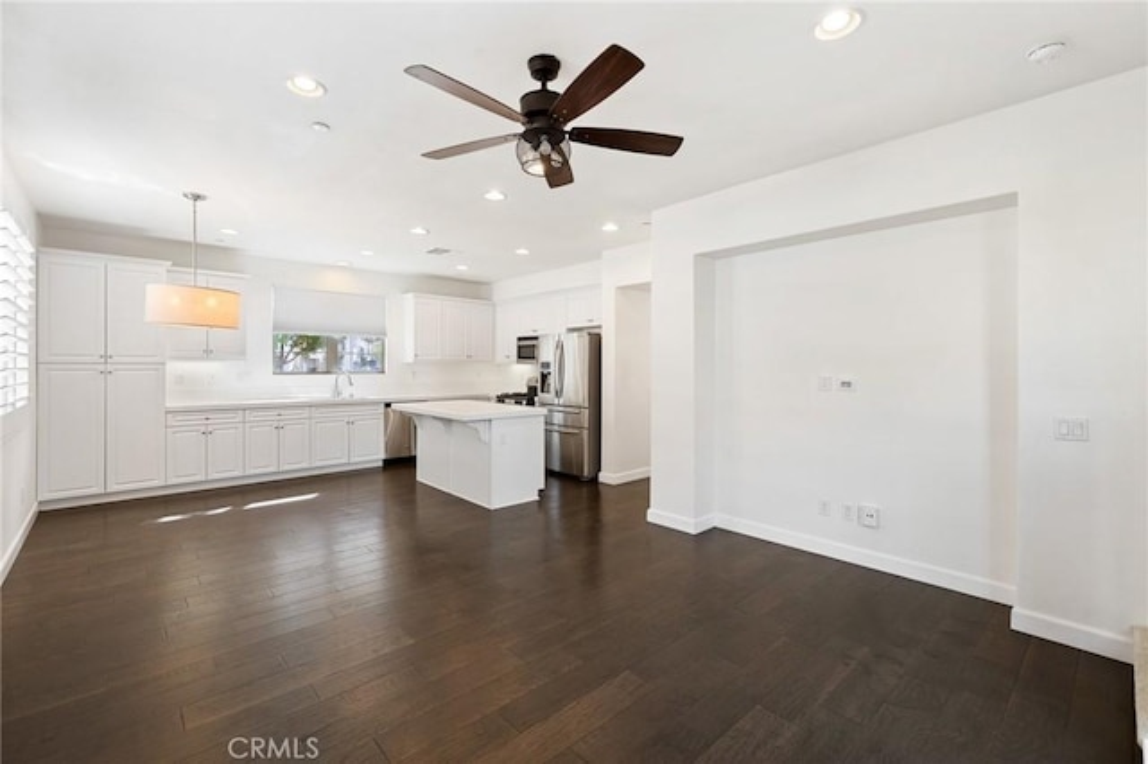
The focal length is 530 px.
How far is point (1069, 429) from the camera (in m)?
2.592
